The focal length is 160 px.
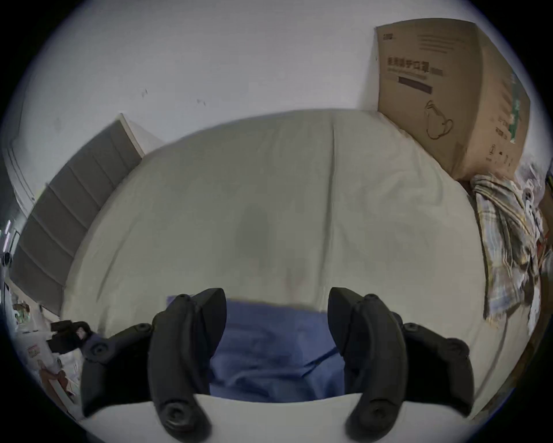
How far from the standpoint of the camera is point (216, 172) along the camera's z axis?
1.326 ft

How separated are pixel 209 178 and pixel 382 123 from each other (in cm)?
66.5

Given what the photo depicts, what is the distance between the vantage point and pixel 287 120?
1.944 ft

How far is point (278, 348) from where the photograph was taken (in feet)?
0.49

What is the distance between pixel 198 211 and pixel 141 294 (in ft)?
0.67

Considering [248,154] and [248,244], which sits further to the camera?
[248,154]

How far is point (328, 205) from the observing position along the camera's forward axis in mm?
269

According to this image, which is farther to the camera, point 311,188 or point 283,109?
point 283,109

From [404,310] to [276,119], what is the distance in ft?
2.46

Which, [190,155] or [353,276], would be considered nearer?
[353,276]

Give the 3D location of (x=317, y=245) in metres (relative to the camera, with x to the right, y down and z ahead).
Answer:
(0.058, 0.033, 0.226)

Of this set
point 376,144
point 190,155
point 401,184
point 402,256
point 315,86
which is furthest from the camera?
point 315,86

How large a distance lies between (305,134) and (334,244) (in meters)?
0.39

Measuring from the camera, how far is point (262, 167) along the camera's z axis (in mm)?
375

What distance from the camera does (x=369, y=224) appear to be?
0.23 m

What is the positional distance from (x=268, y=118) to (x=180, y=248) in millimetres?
662

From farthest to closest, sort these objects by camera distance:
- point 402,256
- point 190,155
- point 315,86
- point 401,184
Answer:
point 315,86 > point 190,155 > point 401,184 > point 402,256

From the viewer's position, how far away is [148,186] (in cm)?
47.0

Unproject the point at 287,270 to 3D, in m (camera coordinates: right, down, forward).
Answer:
(0.015, 0.064, 0.211)

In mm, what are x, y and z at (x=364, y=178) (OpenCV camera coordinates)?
(181, -90, 299)

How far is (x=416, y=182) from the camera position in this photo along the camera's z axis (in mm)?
270

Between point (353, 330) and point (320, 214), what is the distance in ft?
0.68

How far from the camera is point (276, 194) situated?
12.11 inches
